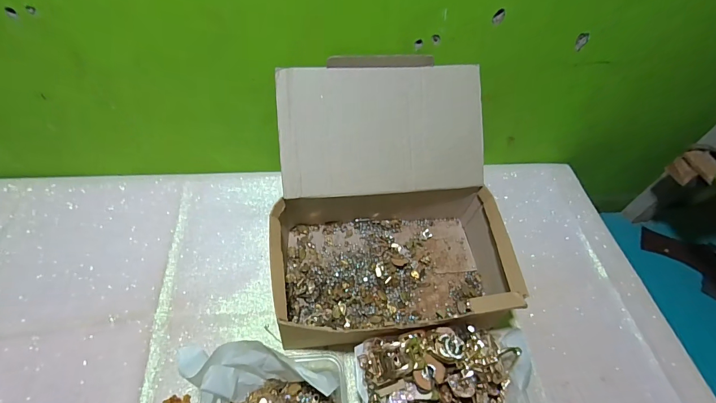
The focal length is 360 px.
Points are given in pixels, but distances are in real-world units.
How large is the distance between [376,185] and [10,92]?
1.768ft

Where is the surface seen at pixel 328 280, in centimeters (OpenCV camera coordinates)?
(-4.5, 12.1, 54.5)

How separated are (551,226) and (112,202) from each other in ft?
2.542

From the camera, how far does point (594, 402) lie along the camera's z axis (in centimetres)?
49.1

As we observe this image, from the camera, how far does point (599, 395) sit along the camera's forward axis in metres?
0.496

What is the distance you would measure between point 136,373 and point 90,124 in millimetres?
380

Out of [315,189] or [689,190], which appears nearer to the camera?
[315,189]

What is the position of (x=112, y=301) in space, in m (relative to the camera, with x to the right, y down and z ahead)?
(-0.356, 0.145, 0.519)

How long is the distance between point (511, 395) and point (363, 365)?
189 mm

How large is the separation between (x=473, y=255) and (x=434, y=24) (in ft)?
1.200

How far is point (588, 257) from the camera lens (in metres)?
0.617

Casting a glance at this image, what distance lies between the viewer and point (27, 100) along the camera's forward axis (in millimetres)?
517

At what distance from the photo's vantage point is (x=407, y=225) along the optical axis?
64.0 cm

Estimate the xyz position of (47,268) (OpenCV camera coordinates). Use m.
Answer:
(-0.462, 0.099, 0.532)

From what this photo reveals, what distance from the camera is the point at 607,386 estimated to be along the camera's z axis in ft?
1.650

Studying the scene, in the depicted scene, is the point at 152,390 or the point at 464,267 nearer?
the point at 152,390

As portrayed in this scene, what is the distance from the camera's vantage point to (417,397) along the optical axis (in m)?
0.428

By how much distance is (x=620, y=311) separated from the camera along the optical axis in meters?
0.557

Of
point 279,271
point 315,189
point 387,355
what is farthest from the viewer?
point 315,189

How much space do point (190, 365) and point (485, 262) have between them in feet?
1.419

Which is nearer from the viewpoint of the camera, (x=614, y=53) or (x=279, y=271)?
(x=279, y=271)

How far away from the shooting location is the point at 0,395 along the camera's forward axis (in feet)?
1.428

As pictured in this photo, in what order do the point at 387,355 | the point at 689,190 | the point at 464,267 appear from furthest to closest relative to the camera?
the point at 689,190 > the point at 464,267 > the point at 387,355
